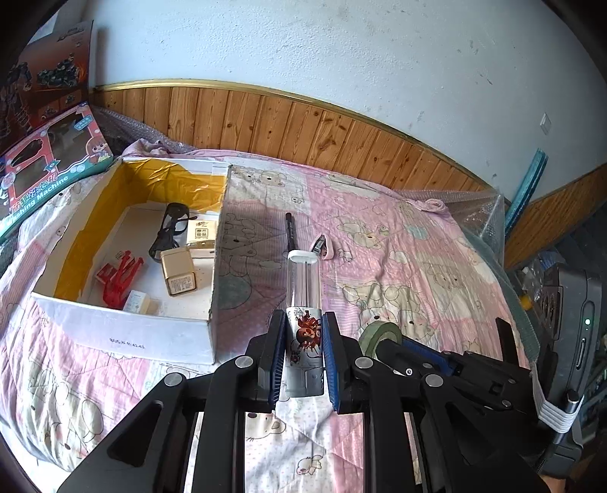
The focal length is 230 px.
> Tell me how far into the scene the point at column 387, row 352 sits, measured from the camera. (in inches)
Close to 5.8 inches.
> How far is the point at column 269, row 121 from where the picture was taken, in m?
The point at column 269, row 121 sits about 0.583 meters away.
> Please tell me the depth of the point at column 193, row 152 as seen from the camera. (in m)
Somewhere near 0.602 meters.
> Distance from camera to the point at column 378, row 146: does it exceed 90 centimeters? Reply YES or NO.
NO
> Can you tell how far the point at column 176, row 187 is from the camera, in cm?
Somewhere near 38.5 centimeters.
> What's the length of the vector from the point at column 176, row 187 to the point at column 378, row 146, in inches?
23.5 inches or so.
